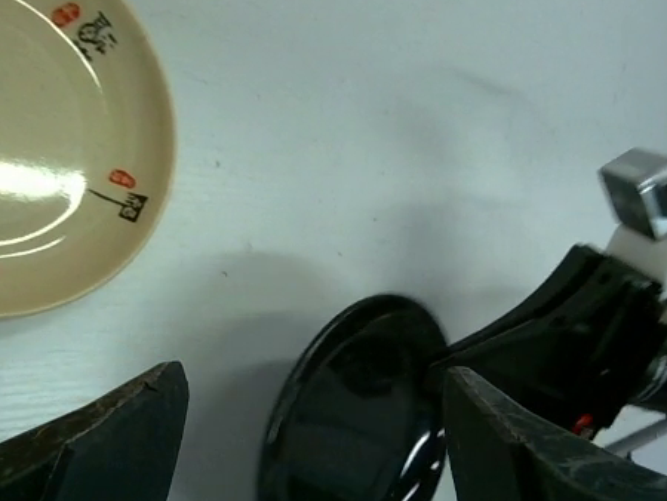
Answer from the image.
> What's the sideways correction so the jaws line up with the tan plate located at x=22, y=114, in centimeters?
left 11.9 cm
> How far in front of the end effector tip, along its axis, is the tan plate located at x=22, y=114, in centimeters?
12.5 cm
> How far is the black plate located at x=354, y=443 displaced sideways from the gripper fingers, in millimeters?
right 16 mm
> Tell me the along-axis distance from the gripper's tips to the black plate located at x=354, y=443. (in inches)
2.0 in
